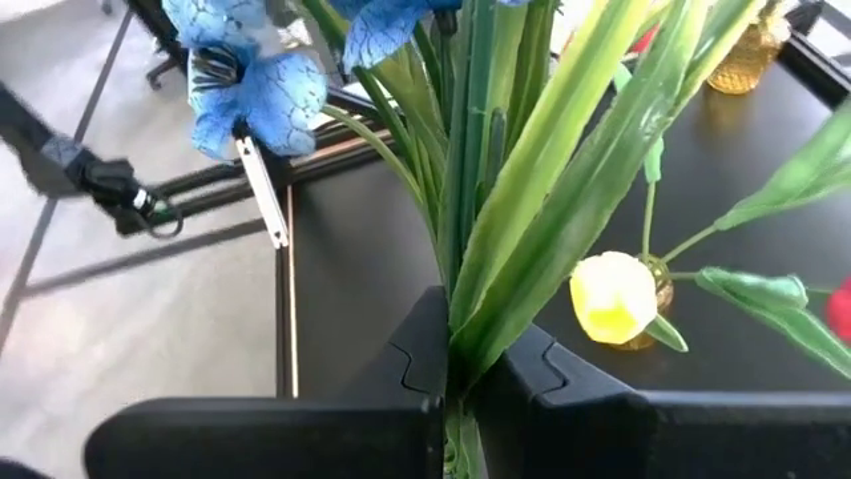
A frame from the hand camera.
Prompt: Can you tell me if the yellow tulip located at <613, 284> is right or left of the red tulip located at <841, 317> in this shot?
Response: left

Prompt: Would the gripper, opening to 0.046 m, be too small for the yellow tulip located at <613, 284>? Yes or no?
Response: no

